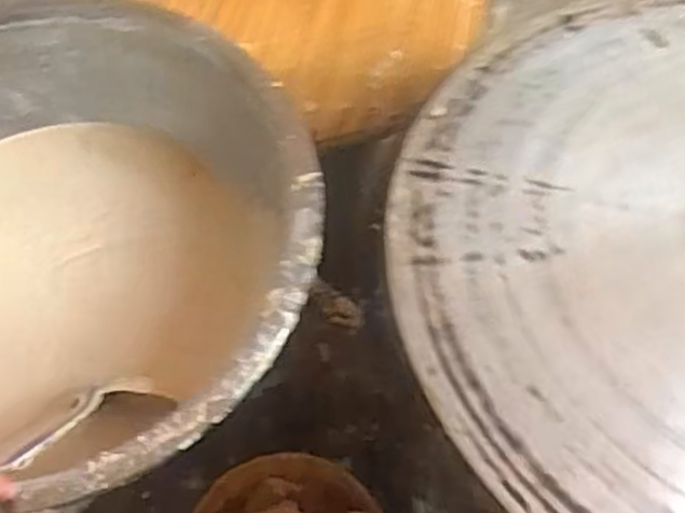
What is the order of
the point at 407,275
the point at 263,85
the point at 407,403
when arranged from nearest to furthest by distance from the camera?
the point at 407,275 < the point at 263,85 < the point at 407,403

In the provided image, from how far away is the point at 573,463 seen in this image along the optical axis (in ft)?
1.836

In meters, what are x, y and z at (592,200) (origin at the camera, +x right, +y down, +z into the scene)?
(0.199, -0.045, 0.668)

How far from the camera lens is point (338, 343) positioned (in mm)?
1343

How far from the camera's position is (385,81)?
1011 millimetres

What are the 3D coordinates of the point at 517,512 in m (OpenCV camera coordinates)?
(0.115, 0.171, 0.554)

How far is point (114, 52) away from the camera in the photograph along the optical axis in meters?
0.877

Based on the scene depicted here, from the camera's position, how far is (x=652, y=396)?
583 mm

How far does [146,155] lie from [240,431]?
57.3 centimetres

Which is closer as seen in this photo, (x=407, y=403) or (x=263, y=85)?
(x=263, y=85)

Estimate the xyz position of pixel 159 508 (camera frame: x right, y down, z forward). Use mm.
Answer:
(-289, 396, 1238)

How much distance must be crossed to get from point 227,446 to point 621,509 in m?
0.863

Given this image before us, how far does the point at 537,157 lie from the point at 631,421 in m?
0.232

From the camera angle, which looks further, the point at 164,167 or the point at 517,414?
the point at 164,167

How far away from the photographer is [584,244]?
64.5 centimetres

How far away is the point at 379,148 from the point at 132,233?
1.034 feet

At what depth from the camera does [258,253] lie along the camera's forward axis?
839 mm

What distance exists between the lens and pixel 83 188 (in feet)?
2.953

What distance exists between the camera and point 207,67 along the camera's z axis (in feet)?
2.817

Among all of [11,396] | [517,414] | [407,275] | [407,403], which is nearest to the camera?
[517,414]

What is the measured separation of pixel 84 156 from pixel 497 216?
513 millimetres

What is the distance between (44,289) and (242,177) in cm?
25.3

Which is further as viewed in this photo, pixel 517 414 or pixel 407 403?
pixel 407 403
